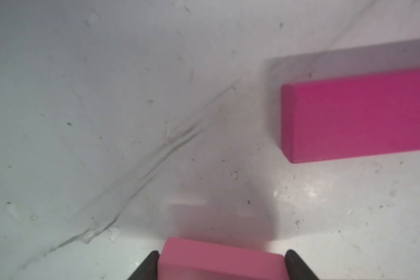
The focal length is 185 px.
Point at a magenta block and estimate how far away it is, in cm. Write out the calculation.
Position in the image: (370, 113)
Edge pixels: (372, 73), (381, 154)
Span in pixels = √((381 − 372)² + (154 − 73)²) = 81 px
Actual span ≈ 2.9 cm
Distance from the camera = focal length × actual span ÷ span in pixels = 185 × 2.9 ÷ 81 = 6.6 cm
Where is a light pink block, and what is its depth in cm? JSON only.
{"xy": [221, 276], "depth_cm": 8.4}
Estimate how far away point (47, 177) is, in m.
0.095
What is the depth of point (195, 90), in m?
0.078
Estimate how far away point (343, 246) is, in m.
0.107
